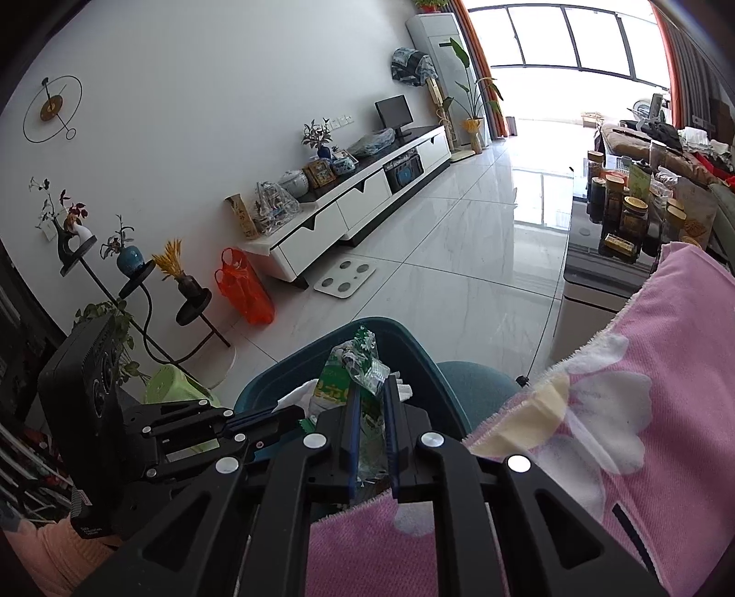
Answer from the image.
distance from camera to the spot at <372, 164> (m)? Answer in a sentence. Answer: As far as I can tell, the spot at <372, 164> is 1.59 m from the camera.
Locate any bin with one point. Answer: <294, 372>
